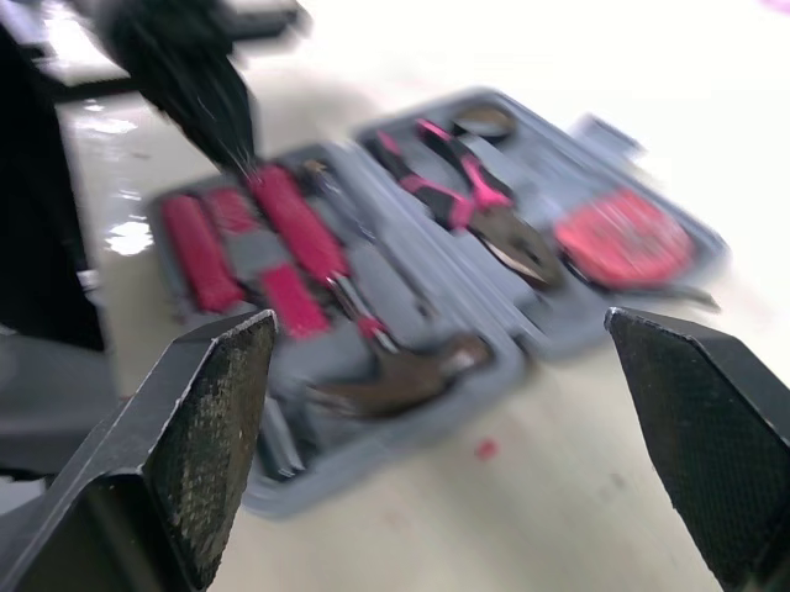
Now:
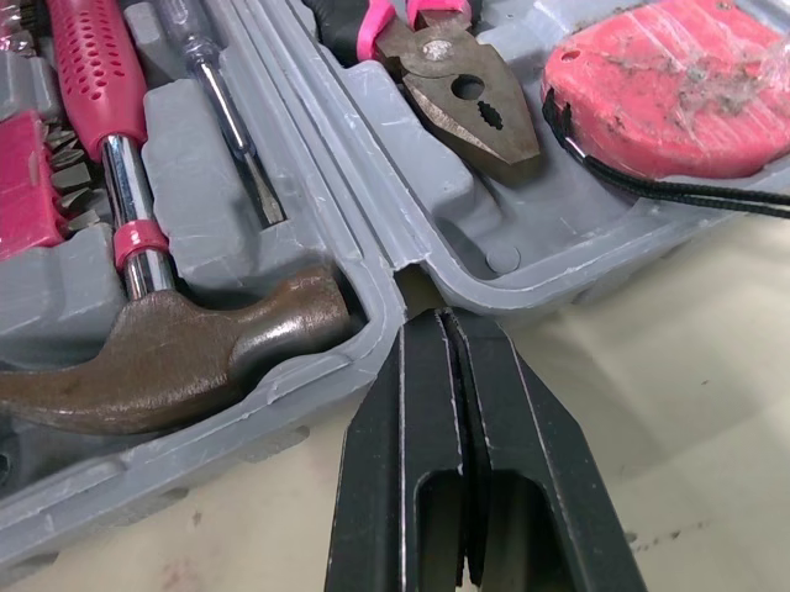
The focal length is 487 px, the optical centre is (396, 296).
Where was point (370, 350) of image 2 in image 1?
[506, 368]
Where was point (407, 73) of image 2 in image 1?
[487, 238]
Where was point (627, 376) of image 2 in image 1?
[623, 380]
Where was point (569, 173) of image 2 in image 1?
[575, 286]
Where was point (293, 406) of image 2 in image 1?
[476, 394]
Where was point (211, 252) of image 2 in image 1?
[411, 330]
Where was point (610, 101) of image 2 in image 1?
[592, 250]
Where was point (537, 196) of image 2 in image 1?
[565, 297]
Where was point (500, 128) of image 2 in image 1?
[541, 265]
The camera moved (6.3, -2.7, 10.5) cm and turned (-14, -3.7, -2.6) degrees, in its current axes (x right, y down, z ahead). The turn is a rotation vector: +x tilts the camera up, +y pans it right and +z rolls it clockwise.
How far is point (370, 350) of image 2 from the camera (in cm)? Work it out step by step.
In image 1: (506, 368)
Lens distortion: small
Corrected for the turn = (506, 368) rotated by (14, 3.7, 2.6) degrees = (538, 254)
Parallax in x = 538 - 370 = 168 px
Pixels from centre = 538 - 396 = 142 px
Depth = (focal length × move right - pixels from centre × move ahead) / parallax = (487 × 6.3 - 142 × 10.5) / 168 = (3068.1 - 1491) / 168 = 1577.1 / 168 = 9.4 cm
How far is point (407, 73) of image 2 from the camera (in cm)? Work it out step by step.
In image 1: (487, 238)
Lens distortion: small
Corrected for the turn = (487, 238) rotated by (14, 3.7, 2.6) degrees = (532, 115)
Parallax in x = 532 - 407 = 125 px
Pixels from centre = 532 - 396 = 136 px
Depth = (focal length × move right - pixels from centre × move ahead) / parallax = (487 × 6.3 - 136 × 10.5) / 125 = (3068.1 - 1428) / 125 = 1640.1 / 125 = 13.1 cm
